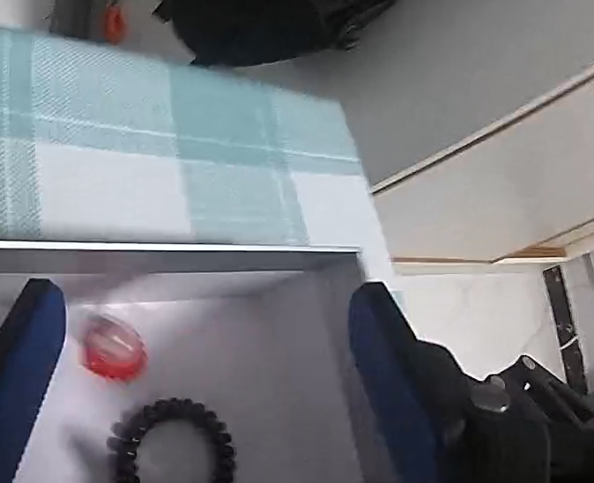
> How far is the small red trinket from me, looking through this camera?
0.186m
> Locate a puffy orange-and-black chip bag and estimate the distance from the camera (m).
This image doesn't seem to have a puffy orange-and-black chip bag in it.
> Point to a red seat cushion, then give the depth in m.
I can't spot any red seat cushion.
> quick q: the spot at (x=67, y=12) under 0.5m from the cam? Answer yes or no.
no
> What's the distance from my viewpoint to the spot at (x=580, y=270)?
1.754m
